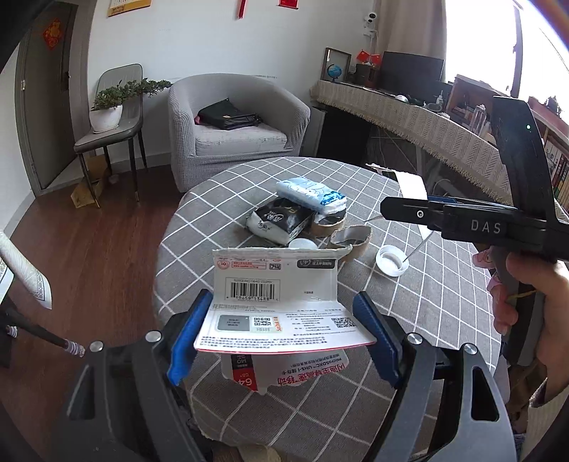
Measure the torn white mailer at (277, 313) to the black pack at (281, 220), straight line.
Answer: 12.9 centimeters
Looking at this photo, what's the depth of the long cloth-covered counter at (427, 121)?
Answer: 71.6 centimeters
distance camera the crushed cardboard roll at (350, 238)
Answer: 25.0 centimeters
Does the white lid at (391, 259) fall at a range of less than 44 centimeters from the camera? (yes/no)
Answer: yes
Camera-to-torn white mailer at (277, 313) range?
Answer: 10.2 centimeters
